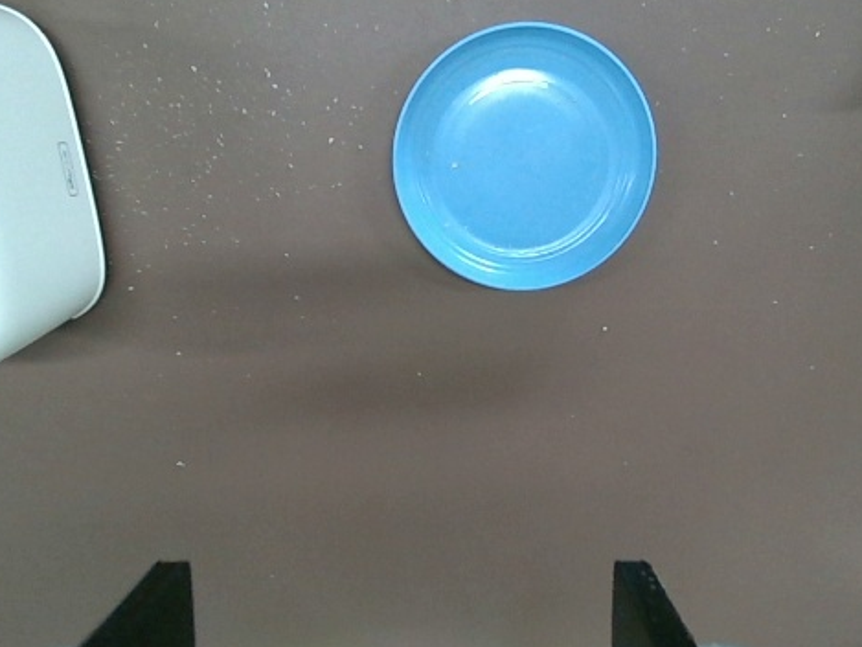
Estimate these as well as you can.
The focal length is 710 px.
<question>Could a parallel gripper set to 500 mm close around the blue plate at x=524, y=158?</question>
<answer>yes</answer>
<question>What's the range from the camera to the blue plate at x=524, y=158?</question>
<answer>roughly 21.6 in</answer>
